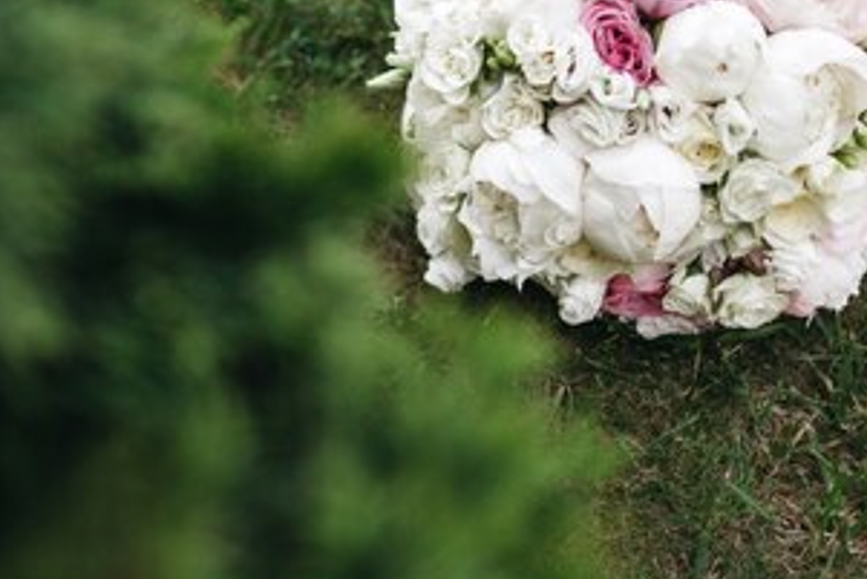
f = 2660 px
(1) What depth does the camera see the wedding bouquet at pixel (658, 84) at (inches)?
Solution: 50.8 in
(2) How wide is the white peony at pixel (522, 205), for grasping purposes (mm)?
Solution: 73 mm
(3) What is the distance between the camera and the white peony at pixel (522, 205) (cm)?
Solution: 129.3 cm
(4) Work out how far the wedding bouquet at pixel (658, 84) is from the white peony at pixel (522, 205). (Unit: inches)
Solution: 3.5 in
